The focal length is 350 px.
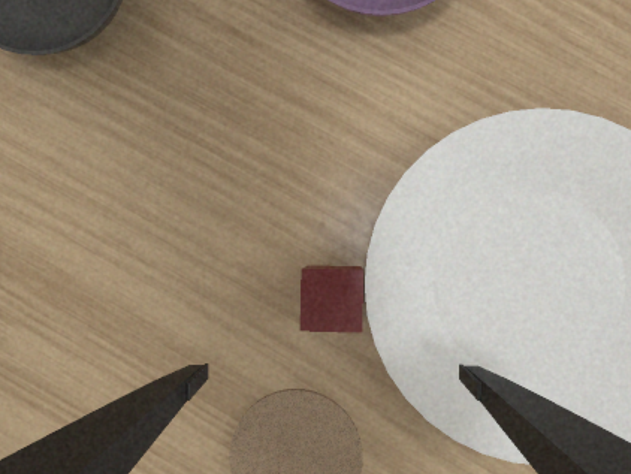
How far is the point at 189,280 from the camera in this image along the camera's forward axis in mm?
290

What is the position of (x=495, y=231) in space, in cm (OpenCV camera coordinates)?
(13.9, -0.5, 26.3)

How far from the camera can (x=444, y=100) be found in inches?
10.77

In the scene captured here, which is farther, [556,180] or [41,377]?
[41,377]

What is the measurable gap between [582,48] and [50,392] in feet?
1.645

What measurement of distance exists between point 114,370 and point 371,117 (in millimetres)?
287

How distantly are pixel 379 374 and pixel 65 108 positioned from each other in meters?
0.331

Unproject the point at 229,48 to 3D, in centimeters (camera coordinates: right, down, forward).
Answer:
(-6.8, -15.2, 29.2)

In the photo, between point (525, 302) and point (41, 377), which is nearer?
point (525, 302)

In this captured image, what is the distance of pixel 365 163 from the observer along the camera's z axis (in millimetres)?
278

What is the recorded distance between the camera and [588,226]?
256 mm

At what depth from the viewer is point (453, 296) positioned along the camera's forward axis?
26.5cm

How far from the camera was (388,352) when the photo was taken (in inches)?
9.85

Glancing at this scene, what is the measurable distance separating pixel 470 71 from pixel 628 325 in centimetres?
22.7

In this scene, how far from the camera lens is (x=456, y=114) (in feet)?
0.893

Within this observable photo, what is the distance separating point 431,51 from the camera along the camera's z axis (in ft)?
0.904
